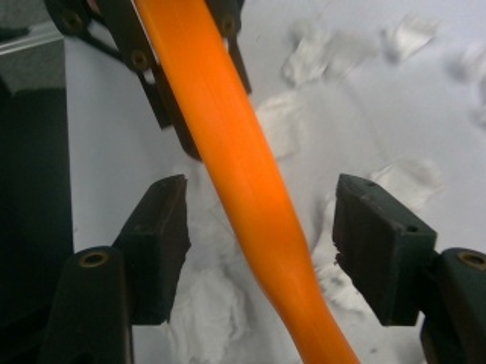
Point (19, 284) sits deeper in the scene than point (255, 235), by 154 mm.
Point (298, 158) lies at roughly 210 mm from the camera.
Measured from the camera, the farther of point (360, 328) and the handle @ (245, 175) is point (360, 328).
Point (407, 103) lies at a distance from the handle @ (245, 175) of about 182 mm.
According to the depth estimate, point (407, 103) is 220 mm from the camera.
